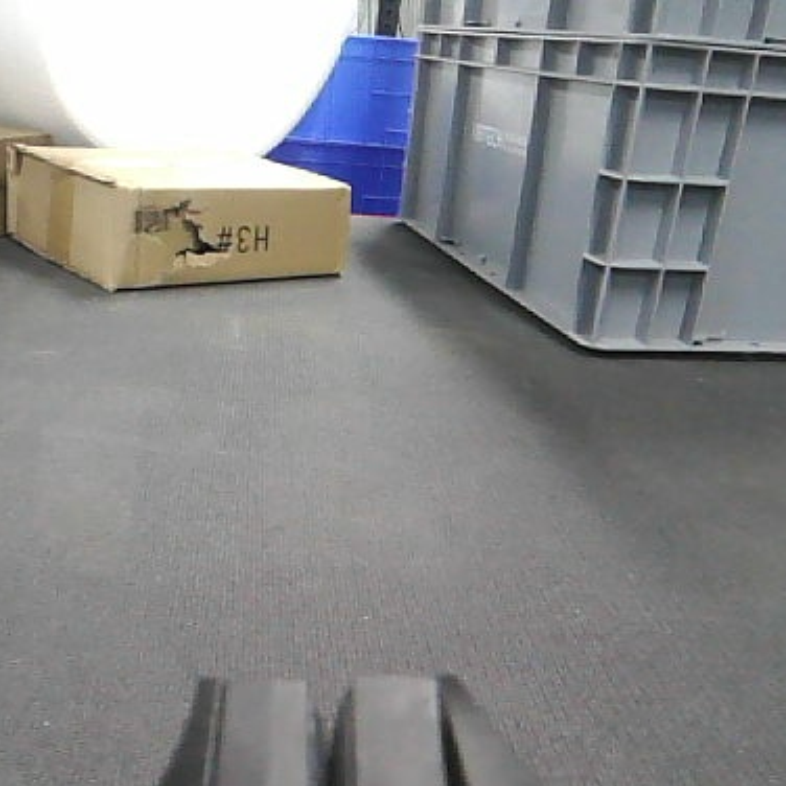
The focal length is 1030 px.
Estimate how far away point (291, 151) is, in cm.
150.5
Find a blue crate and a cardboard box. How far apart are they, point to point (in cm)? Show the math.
Blue crate: at (371, 168), depth ≈ 154.9 cm
Cardboard box: at (124, 218), depth ≈ 85.4 cm
Difference in the image plane ≈ 34.0 cm
Depth difference = 154.9 − 85.4 = 69.5 cm
Straight-line distance = √(difference in the image plane² + depth difference²) = √(34.0² + 69.5²) = 77.4 cm
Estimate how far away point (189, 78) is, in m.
1.13
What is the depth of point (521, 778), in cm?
9.5
